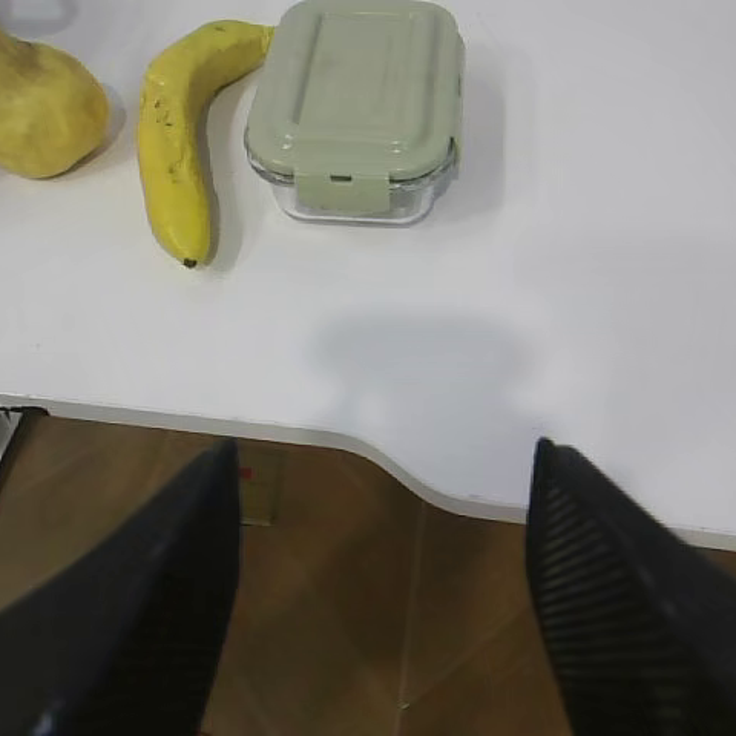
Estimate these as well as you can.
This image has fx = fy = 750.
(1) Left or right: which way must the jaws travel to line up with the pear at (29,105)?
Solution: It's left for the pear at (29,105).
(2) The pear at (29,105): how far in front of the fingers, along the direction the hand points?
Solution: Approx. 31.1 cm.
